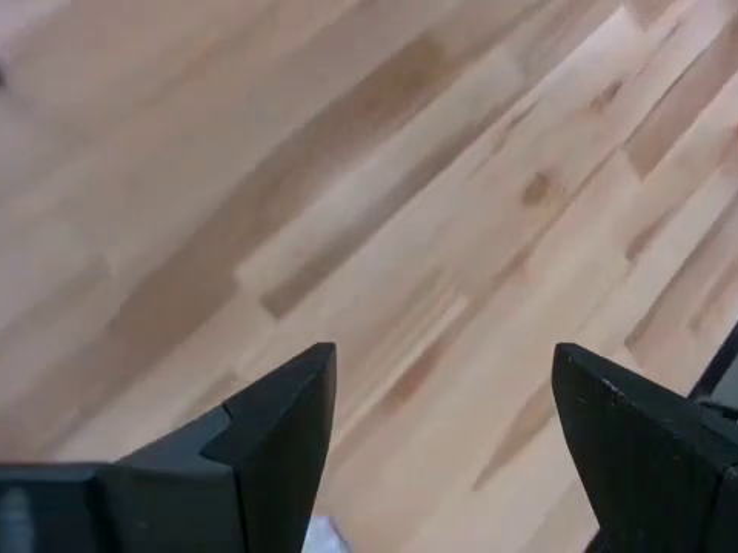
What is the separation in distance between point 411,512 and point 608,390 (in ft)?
1.04

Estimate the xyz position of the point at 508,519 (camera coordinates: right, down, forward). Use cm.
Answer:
(11.0, 19.3, 38.3)

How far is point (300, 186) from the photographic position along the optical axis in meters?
0.34

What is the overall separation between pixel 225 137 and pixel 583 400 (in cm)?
29.3

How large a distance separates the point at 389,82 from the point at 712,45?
0.36 metres

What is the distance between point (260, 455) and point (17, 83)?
1.041ft

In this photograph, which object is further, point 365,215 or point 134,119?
point 365,215

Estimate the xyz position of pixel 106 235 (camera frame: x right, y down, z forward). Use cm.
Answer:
(-15.3, -2.4, 30.3)

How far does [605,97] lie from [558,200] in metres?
0.11

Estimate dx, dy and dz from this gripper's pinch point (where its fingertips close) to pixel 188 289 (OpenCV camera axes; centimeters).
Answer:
(-12.9, -1.2, 20.7)

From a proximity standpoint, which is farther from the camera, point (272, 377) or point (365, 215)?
point (365, 215)

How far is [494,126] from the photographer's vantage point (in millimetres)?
391

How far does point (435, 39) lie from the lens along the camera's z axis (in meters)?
0.38

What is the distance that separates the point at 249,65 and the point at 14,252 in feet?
0.58

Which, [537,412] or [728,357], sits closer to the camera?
[537,412]

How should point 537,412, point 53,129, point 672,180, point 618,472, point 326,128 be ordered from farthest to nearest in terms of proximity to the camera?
point 672,180
point 537,412
point 326,128
point 53,129
point 618,472

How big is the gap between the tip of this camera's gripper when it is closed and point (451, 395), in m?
0.28

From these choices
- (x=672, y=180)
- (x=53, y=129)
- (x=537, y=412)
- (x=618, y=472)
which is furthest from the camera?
(x=672, y=180)

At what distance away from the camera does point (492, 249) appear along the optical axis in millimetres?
387

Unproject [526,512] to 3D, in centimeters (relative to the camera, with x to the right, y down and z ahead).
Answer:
(12.7, 19.0, 38.9)

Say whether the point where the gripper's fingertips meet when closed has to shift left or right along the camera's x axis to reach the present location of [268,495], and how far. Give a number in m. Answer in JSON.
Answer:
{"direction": "left", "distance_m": 0.032}

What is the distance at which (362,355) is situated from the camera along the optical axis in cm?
35.0

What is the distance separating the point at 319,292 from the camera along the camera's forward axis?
0.34 meters

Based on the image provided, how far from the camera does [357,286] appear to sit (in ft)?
1.15

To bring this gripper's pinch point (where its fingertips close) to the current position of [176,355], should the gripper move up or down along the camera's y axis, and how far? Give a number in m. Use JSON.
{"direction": "down", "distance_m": 0.028}

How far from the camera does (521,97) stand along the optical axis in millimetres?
400

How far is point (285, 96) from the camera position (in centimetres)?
33.9
